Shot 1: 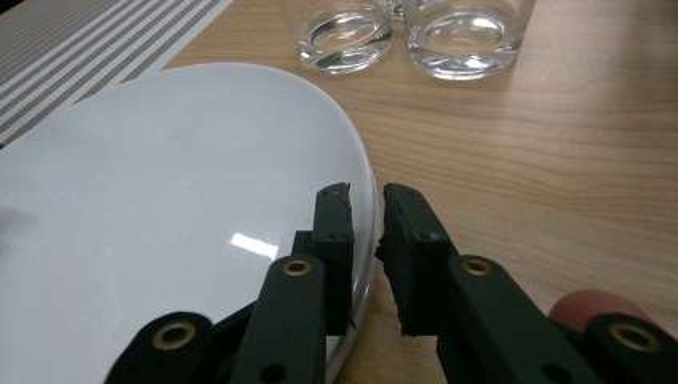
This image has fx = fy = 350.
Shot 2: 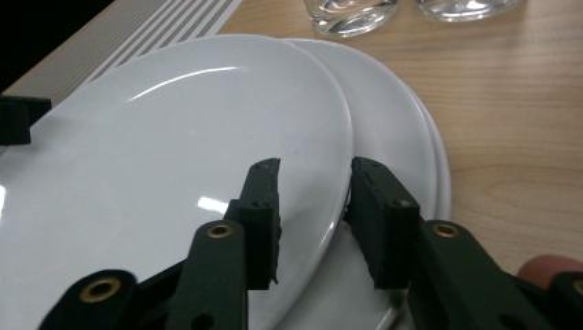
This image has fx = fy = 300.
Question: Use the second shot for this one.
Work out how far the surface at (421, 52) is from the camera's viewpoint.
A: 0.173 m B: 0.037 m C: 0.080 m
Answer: A

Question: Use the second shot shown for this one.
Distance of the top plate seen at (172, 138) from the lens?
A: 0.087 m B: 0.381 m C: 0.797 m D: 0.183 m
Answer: D

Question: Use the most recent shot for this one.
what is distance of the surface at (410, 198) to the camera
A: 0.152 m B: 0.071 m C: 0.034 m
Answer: B

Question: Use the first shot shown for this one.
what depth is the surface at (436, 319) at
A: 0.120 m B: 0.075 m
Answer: B

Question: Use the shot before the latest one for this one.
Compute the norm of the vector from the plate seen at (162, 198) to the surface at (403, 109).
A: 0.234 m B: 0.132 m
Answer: B

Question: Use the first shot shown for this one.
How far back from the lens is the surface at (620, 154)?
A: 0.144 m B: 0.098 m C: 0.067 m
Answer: A

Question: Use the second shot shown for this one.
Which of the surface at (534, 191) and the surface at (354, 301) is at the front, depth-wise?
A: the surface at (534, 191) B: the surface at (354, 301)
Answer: B

